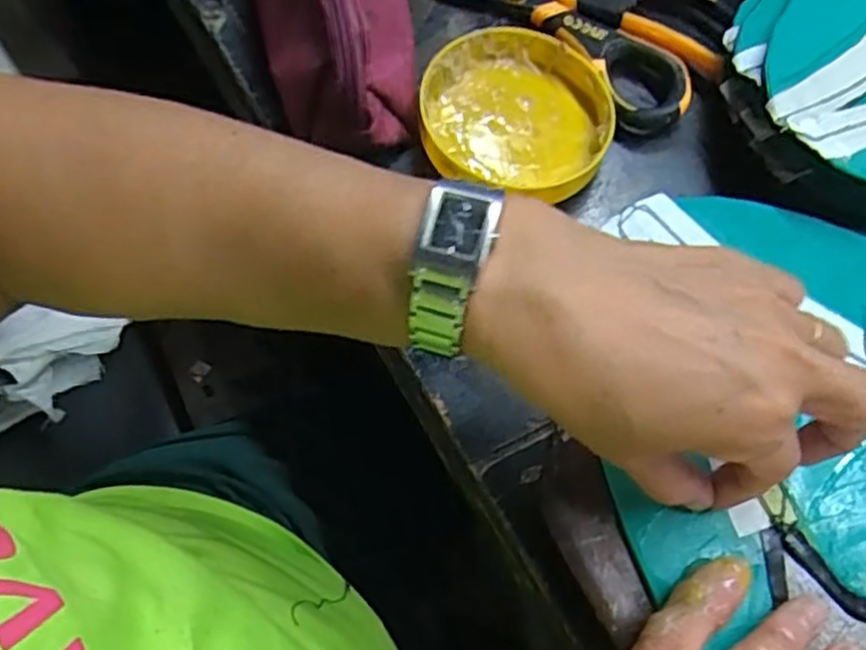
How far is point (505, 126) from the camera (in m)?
0.349
